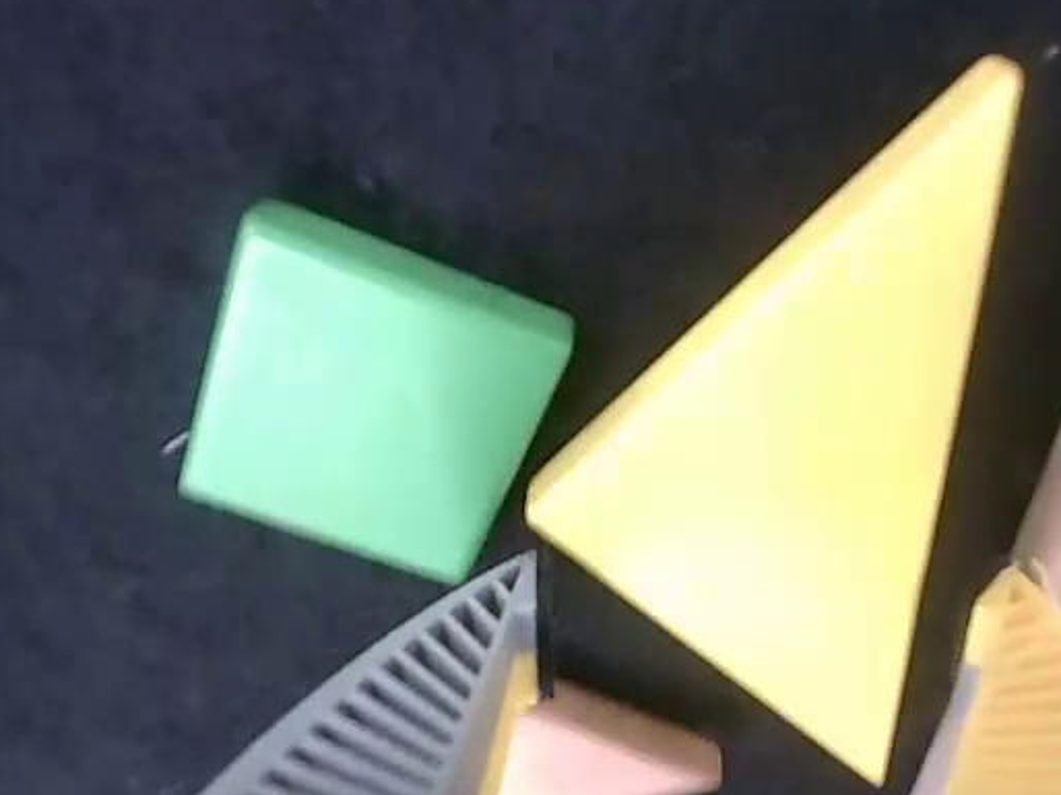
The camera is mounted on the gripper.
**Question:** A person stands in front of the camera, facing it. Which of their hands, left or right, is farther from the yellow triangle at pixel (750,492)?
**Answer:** right

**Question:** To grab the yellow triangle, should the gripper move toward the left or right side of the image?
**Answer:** right

